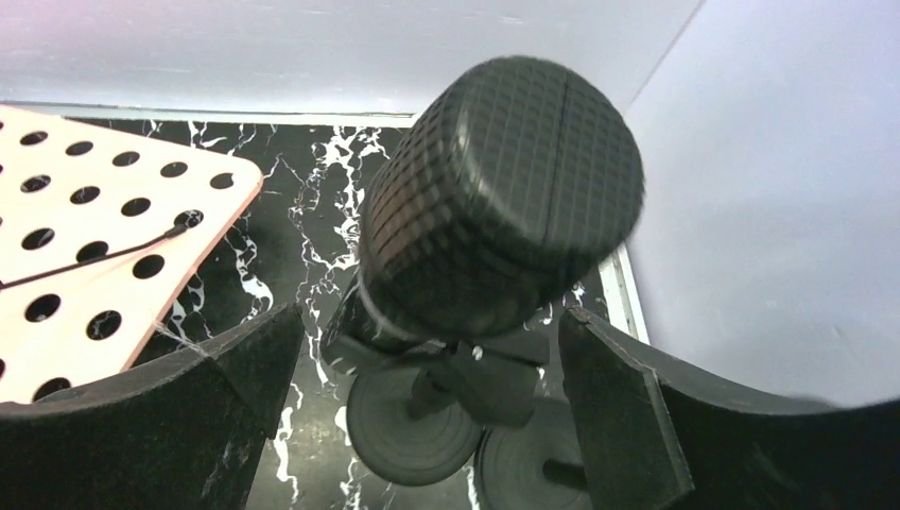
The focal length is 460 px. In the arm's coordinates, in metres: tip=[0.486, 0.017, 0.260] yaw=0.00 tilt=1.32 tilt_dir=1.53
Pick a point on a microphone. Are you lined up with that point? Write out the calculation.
Microphone: at (504, 201)
Going straight down, the gripper lands at: (426, 314)
Gap right in the picture ~ 0.004 m
Gap up in the picture ~ -0.008 m (as if seen from straight overhead; perspective puts the point's pixel above the landing spot)
Picture right, in the arm's axes = (cos(yaw), sin(yaw)) = (cos(0.00), sin(0.00)) = (1.000, 0.000)
Picture up, in the arm's axes = (-sin(yaw), cos(yaw)) = (0.000, 1.000)
Move = gap right * picture right + gap up * picture up = 0.004 * (1.000, 0.000) + (-0.008) * (0.000, 1.000) = (0.004, -0.008) m
New position = tip + move = (0.486, 0.017) + (0.004, -0.008) = (0.490, 0.009) m
Distance to move = sqrt(0.004**2 + (-0.008)**2) = 0.009 m
Lined up (within 0.02 m)? 0.009 < 0.02, so yes
